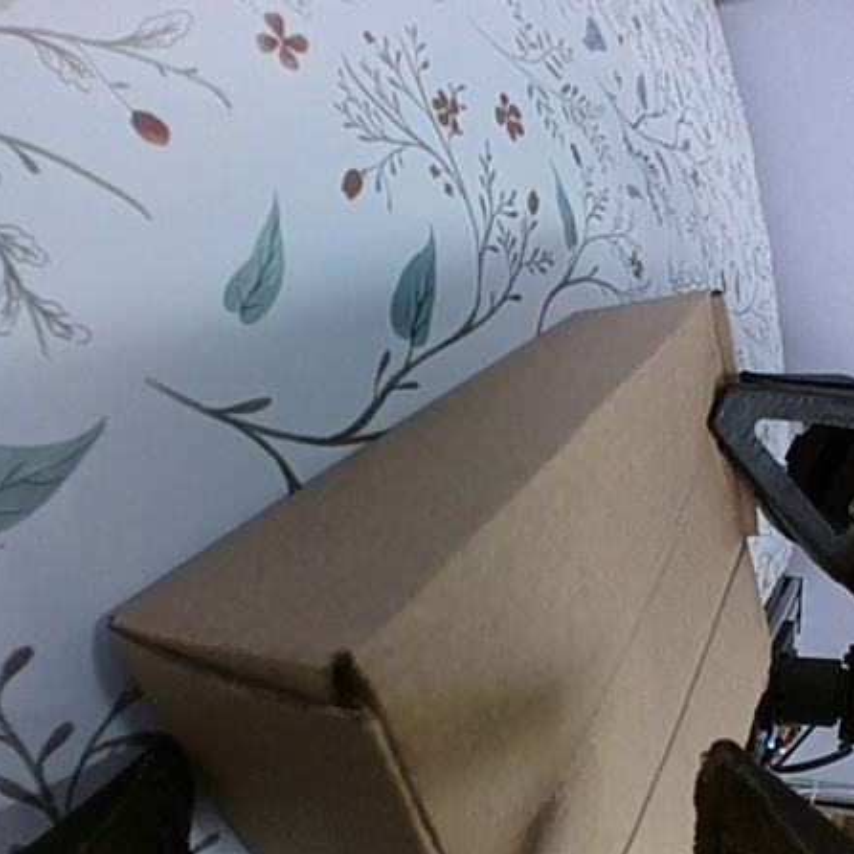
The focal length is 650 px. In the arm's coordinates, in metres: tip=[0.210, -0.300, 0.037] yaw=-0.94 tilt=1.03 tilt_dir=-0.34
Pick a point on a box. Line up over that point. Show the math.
Box: at (445, 680)
Where the gripper would land: (444, 788)
Gap right in the picture ≈ -0.017 m
Gap up in the picture ≈ 0.025 m
Picture right, in the arm's axes = (cos(yaw), sin(yaw)) = (cos(-0.94), sin(-0.94)) = (0.590, -0.808)
Picture up, in the arm's axes = (-sin(yaw), cos(yaw)) = (0.808, 0.590)
Move = gap right × picture right + gap up × picture up = -0.017 × (0.590, -0.808) + 0.025 × (0.808, 0.590) = (0.010, 0.028) m
New position = tip + move = (0.210, -0.300) + (0.010, 0.028) = (0.220, -0.272) m
Distance to move = √(0.010² + 0.028²) = 0.030 m
Already lined up (within 0.02 m)? 0.030 ≥ 0.02, so no
